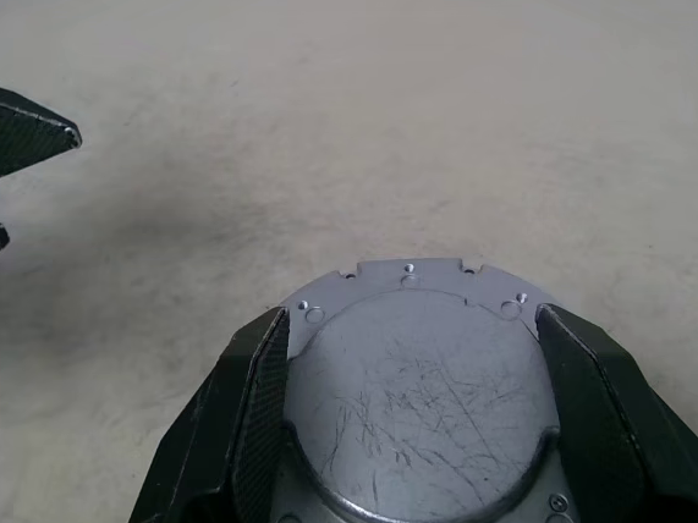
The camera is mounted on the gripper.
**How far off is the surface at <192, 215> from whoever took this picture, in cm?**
19.6 cm

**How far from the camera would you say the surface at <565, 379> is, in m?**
0.087 m

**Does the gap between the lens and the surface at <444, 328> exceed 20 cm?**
no

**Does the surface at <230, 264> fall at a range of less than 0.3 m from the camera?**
yes

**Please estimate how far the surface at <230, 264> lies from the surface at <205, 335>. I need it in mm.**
30 mm

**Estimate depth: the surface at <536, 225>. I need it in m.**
0.168 m

